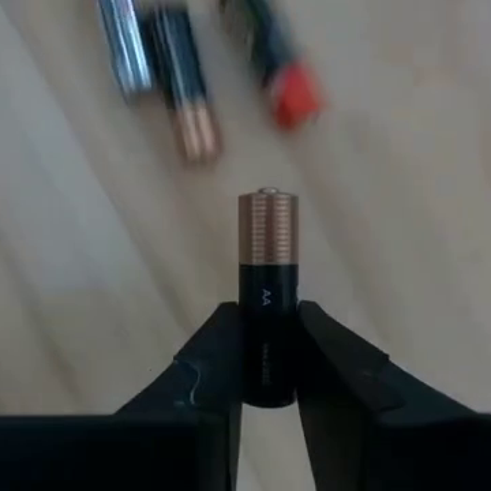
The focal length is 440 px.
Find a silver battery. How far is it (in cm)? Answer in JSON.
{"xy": [132, 63], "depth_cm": 13.2}
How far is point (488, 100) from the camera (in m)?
0.149
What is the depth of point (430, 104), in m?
0.148
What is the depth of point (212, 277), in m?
0.143
